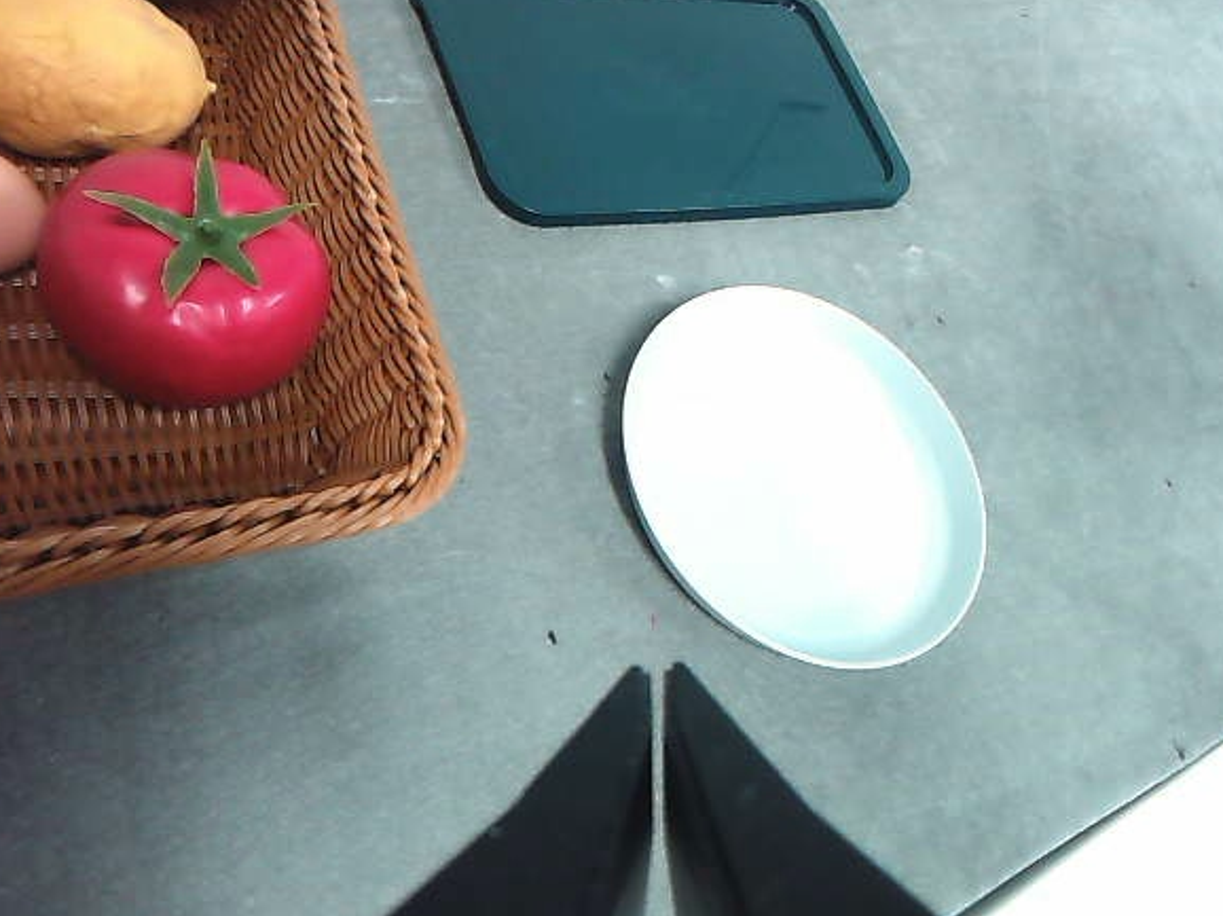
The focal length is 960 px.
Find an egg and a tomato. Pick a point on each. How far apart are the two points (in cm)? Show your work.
Egg: at (5, 208), depth ≈ 30.3 cm
Tomato: at (180, 269), depth ≈ 27.9 cm
Offset across the image ≈ 7.2 cm
Depth offset = 30.3 − 27.9 = 2.4 cm
Total distance = √(offset across the image² + depth offset²) = √(7.2² + 2.4²) = 7.6 cm
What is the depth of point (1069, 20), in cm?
77.2
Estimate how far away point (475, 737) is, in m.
0.34
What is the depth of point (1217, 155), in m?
0.78
